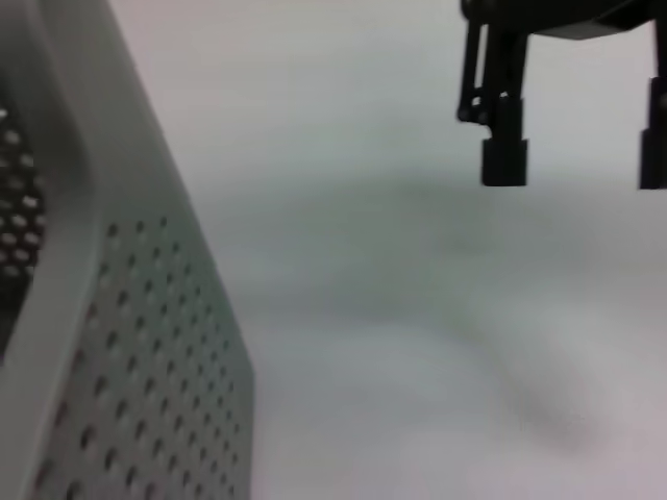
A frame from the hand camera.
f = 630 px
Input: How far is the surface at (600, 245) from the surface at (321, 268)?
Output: approx. 12.4 centimeters
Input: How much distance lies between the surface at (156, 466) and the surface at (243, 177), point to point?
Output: approx. 21.7 centimeters
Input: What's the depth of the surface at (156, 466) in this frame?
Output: approx. 14.3 centimeters
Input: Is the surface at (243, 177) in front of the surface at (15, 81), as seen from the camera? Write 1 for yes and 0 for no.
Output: 0
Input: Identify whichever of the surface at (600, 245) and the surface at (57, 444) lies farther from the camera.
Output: the surface at (600, 245)
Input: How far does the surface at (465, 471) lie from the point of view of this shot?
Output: approx. 22.8 centimeters
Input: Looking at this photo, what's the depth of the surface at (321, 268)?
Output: approx. 29.5 centimeters
